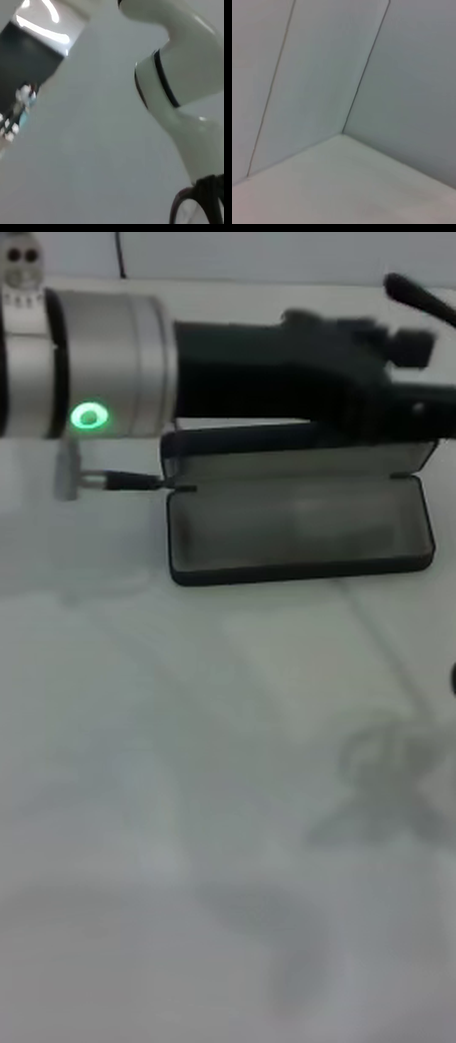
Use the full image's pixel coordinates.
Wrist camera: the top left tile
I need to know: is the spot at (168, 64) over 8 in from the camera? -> Yes
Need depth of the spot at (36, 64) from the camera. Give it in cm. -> 344.6 cm
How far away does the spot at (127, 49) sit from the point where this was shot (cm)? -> 80.1 cm
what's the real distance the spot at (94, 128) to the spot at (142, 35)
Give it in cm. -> 20.5 cm
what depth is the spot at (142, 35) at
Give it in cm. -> 80.1 cm
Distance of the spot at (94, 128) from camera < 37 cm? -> No
